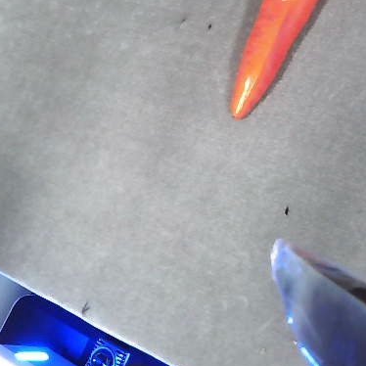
Horizontally, the carrot at <281, 23> is offset from the gripper to the right.
Counting only the direction the gripper points, the carrot at <281, 23> is ahead of the jaw tips by 22.3 centimeters.
Looking through the wrist camera, the vertical separation between the gripper's forward line and the carrot at <281, 23> is 5.4 centimeters up.
